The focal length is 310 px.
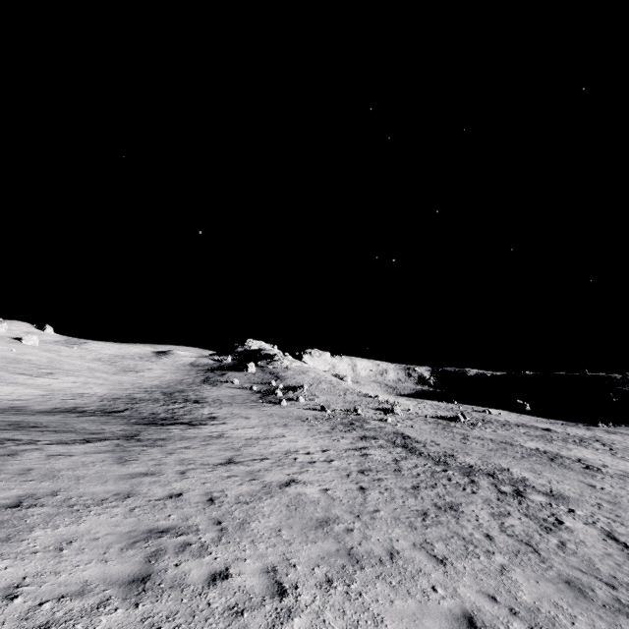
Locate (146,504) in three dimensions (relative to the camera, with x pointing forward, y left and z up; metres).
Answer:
(7.72, 4.11, -4.67)

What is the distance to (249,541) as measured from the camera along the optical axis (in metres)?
6.70

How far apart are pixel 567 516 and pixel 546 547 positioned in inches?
198

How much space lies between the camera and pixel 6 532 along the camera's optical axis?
5.37 metres

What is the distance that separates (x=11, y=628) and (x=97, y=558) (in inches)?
67.5

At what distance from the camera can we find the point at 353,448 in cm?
2164

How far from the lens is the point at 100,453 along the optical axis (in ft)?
38.9

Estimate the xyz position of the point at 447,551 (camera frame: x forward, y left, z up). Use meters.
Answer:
(7.79, -3.30, -5.88)

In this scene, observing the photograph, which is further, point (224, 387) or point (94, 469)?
point (224, 387)

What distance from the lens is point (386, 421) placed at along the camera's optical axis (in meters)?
42.6

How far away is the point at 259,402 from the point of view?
1957 inches

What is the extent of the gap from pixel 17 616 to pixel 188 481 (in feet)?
21.6

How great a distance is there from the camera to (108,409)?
99.9 ft

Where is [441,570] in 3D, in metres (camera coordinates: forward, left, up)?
(6.77, -2.74, -5.51)

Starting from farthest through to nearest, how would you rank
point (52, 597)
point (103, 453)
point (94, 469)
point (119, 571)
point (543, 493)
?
point (543, 493) → point (103, 453) → point (94, 469) → point (119, 571) → point (52, 597)

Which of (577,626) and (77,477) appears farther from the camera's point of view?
(77,477)

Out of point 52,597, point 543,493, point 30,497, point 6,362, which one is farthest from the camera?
point 6,362

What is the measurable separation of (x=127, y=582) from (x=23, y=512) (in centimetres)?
335

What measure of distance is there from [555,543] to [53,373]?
2500 inches

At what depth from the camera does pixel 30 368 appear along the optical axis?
49781 millimetres

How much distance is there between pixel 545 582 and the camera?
7.09 m

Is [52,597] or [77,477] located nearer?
[52,597]

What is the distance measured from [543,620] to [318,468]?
10066 mm
